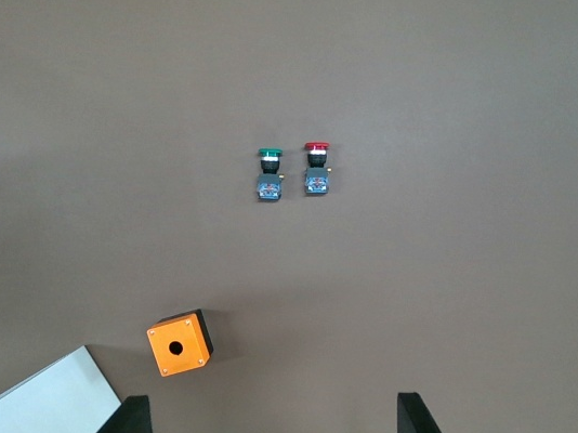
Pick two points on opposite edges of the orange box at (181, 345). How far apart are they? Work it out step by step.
True size ≈ 8.7 cm
Opposite edges: (172, 316), (189, 370)
Size in pixels = √((189 - 172)² + (370 - 316)²) = 57 px
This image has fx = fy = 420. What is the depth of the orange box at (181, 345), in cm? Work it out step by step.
Depth = focal length · true size / size in pixels = 420 · 8.7 / 57 = 64.1 cm
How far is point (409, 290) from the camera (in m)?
0.69
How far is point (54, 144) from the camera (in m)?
0.67
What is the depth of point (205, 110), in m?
0.66
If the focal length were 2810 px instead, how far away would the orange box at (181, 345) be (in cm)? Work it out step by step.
Depth = focal length · true size / size in pixels = 2810 · 8.7 / 57 = 428.9 cm
